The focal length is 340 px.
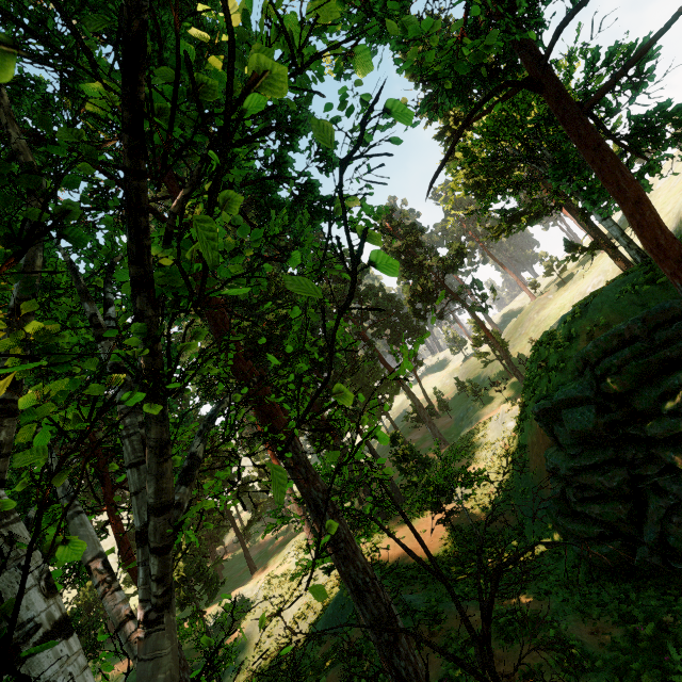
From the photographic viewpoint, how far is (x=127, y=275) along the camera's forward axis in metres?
2.80

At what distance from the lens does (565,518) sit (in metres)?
13.6

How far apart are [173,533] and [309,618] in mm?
23435

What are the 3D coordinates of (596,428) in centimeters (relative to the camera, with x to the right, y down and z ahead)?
(854, 294, 1141)

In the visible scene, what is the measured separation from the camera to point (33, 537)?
2.38 meters

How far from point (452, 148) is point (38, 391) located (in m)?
11.0

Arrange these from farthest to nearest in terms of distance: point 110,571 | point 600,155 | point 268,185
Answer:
point 268,185 > point 600,155 > point 110,571

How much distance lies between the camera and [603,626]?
10234 mm

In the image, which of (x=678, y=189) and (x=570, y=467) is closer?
(x=570, y=467)

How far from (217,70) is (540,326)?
51.6 meters

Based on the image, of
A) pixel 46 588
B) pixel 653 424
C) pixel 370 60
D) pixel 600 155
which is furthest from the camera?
pixel 653 424

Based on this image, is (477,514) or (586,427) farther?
(477,514)

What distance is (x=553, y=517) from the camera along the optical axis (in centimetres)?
1477

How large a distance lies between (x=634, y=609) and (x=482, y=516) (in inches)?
431

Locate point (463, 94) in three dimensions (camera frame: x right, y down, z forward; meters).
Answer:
(4.94, -9.98, 13.80)

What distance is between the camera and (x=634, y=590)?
1084 cm

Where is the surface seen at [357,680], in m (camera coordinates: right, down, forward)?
(0.62, 12.79, 12.85)

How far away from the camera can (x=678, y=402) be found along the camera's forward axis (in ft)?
30.7

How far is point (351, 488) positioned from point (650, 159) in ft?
54.1

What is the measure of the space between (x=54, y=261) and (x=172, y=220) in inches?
168

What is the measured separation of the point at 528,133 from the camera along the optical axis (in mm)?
17938

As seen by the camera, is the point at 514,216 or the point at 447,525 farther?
the point at 514,216

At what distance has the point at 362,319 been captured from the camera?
1789 inches
